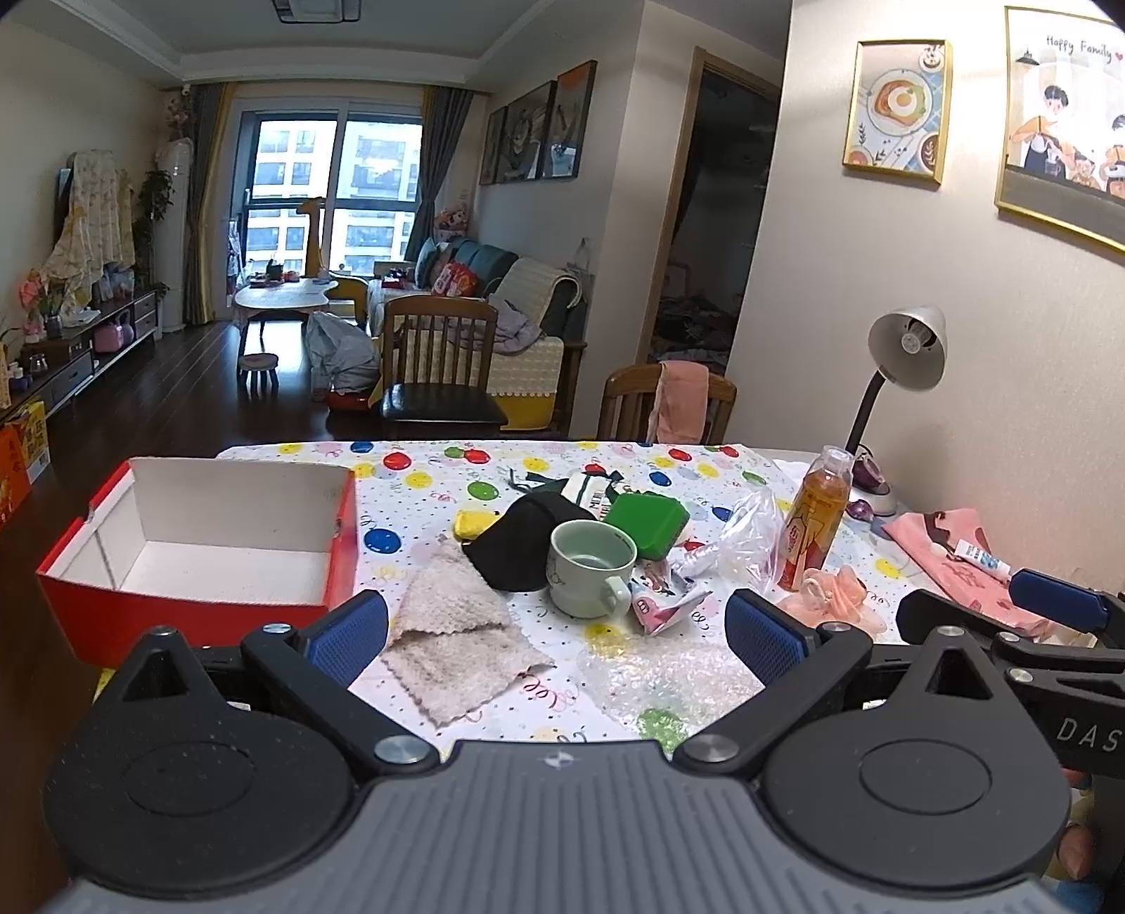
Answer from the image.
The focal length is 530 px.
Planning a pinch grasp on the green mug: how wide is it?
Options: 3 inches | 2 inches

3 inches

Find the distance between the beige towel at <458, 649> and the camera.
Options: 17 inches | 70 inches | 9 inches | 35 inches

17 inches

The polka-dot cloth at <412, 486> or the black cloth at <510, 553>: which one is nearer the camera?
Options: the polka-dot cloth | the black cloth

the black cloth

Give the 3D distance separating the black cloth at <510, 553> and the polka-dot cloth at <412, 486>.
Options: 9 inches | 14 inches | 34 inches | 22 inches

9 inches

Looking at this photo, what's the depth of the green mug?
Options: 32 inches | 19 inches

19 inches

